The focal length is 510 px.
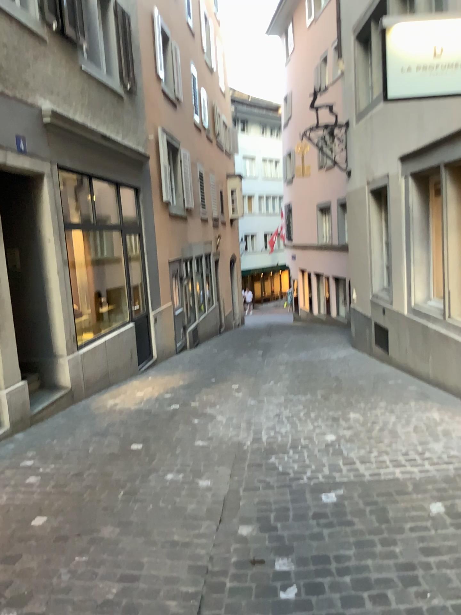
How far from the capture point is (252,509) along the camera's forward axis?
289 centimetres

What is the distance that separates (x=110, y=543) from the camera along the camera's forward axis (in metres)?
2.58

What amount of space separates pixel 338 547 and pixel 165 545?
849 millimetres

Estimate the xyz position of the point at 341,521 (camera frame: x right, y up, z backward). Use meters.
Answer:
(0.58, -1.16, -2.66)

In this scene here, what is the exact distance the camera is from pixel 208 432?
4.37 meters

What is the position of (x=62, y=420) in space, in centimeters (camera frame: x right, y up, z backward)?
(-162, -116, -492)

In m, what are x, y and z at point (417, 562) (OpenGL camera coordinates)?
(0.83, -1.15, -2.25)

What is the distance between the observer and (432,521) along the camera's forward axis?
8.49 ft

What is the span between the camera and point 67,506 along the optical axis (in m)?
3.01

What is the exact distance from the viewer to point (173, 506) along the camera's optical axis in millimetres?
2963

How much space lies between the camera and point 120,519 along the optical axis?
9.30 ft

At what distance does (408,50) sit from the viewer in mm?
3762

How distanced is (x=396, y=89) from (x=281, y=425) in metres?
2.90

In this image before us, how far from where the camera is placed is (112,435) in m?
4.36

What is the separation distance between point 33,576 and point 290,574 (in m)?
1.16
